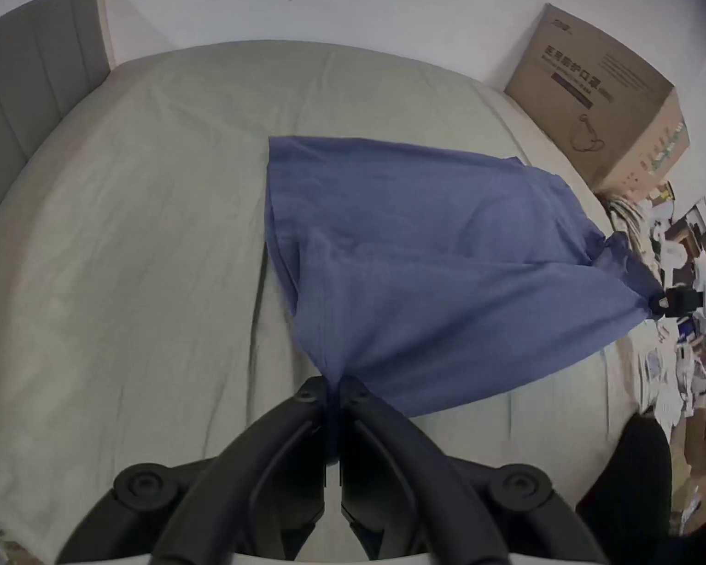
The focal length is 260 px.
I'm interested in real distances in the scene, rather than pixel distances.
point (187,133) / point (216,303) distance: 27.0 cm
point (288,38) / point (378,448) distance: 96.0 cm
point (197,402) / point (245,323) distance: 7.5 cm
distance from camera to point (288,38): 55.5 cm
depth reading for point (184,227): 21.9 cm
depth diff point (187,133) - point (197,402): 11.8 cm
point (378,448) or point (216,303) nearer camera: point (378,448)
depth of point (245,323): 19.8 cm
